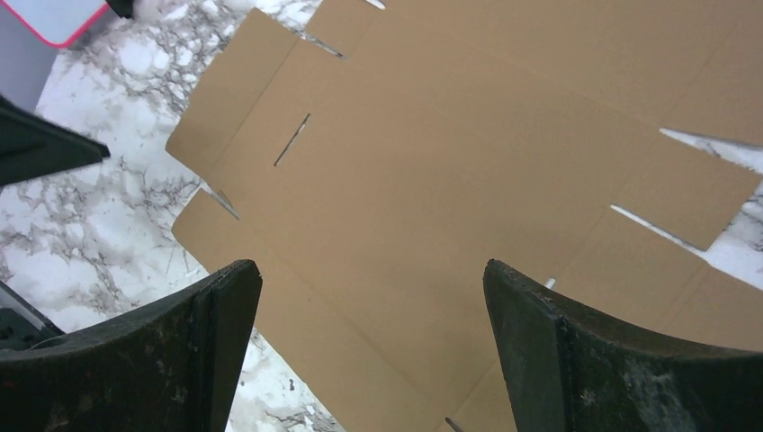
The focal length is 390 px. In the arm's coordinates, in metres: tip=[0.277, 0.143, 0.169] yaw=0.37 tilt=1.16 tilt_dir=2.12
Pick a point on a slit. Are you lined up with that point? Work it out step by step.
Slit: at (300, 128)
Where the gripper would land if it went straight down: (460, 290)
Error right in the image ≈ -0.142 m
Error up in the image ≈ 0.158 m
Image right, in the arm's axes = (cos(yaw), sin(yaw)) = (cos(0.37), sin(0.37)) = (0.932, 0.362)
Image up, in the arm's axes = (-sin(yaw), cos(yaw)) = (-0.362, 0.932)
Move = error right × image right + error up × image up = -0.142 × (0.932, 0.362) + 0.158 × (-0.362, 0.932) = (-0.190, 0.096) m
Target = tip + move = (0.277, 0.143) + (-0.190, 0.096) = (0.087, 0.239) m
Length of the move = √((-0.190)² + 0.096²) = 0.213 m
Lined up (within 0.02 m)? 0.213 ≥ 0.02, so no
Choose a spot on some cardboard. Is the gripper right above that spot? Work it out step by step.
Cardboard: at (425, 155)
Where the gripper would land if it went straight down: (460, 290)
Error right in the image ≈ -0.021 m
Error up in the image ≈ 0.109 m
Image right, in the arm's axes = (cos(yaw), sin(yaw)) = (cos(0.37), sin(0.37)) = (0.932, 0.362)
Image up, in the arm's axes = (-sin(yaw), cos(yaw)) = (-0.362, 0.932)
Move = error right × image right + error up × image up = -0.021 × (0.932, 0.362) + 0.109 × (-0.362, 0.932) = (-0.059, 0.094) m
Target = tip + move = (0.277, 0.143) + (-0.059, 0.094) = (0.218, 0.237) m
Length of the move = √((-0.059)² + 0.094²) = 0.111 m
Lined up (within 0.02 m)? 0.111 ≥ 0.02, so no
